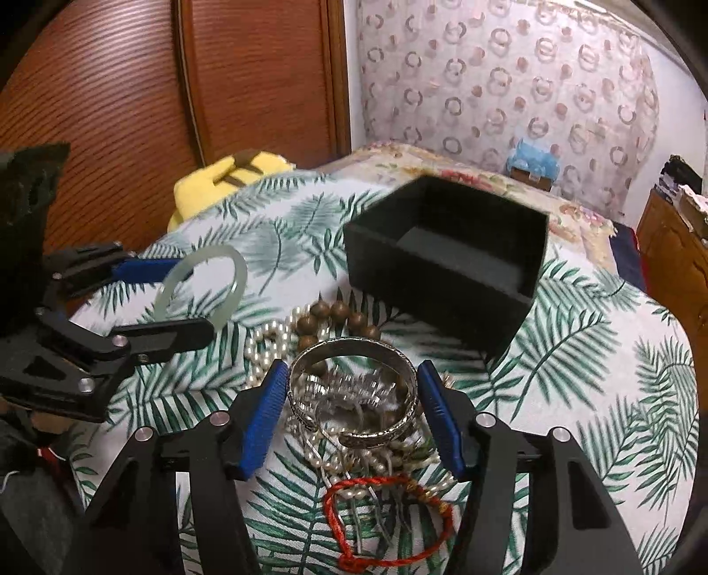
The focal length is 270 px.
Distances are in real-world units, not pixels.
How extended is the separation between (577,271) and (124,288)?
505 mm

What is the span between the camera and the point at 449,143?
1.73 metres

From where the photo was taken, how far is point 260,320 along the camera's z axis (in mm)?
198

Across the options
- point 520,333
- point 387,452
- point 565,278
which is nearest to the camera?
point 387,452

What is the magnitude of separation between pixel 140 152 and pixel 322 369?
876 mm

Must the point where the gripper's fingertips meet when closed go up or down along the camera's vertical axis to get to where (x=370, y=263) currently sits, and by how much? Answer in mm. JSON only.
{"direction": "up", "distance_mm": 60}

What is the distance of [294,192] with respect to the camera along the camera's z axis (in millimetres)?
356

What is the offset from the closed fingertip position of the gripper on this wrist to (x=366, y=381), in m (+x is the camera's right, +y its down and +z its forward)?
(0.006, 0.006, 0.007)

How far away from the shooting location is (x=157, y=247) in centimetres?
29.7

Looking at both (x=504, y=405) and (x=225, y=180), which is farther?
(x=225, y=180)

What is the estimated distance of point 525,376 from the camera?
0.487 ft

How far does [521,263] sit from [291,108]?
111.8 cm

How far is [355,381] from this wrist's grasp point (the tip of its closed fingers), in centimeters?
1.0

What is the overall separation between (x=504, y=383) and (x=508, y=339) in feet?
0.10

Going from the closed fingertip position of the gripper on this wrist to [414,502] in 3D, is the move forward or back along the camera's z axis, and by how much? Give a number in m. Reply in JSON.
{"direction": "back", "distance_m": 0.022}

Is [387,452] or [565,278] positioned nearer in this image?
[387,452]

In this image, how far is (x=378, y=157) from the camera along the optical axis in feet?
3.82

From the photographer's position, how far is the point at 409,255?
15.4 centimetres

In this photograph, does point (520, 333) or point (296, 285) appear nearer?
point (520, 333)

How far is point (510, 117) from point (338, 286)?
78.95 inches

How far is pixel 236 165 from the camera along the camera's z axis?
0.62m

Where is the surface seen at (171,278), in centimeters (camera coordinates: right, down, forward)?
(-12.3, -1.4, 15.5)

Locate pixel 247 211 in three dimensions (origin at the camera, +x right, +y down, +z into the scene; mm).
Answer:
(-141, -116, 331)

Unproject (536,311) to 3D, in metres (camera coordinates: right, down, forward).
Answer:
(0.148, 0.011, 0.184)

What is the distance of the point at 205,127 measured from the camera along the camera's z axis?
661 mm

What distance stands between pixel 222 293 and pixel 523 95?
82.29 inches

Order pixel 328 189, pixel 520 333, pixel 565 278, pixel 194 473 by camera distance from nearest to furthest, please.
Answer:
pixel 194 473 < pixel 520 333 < pixel 565 278 < pixel 328 189
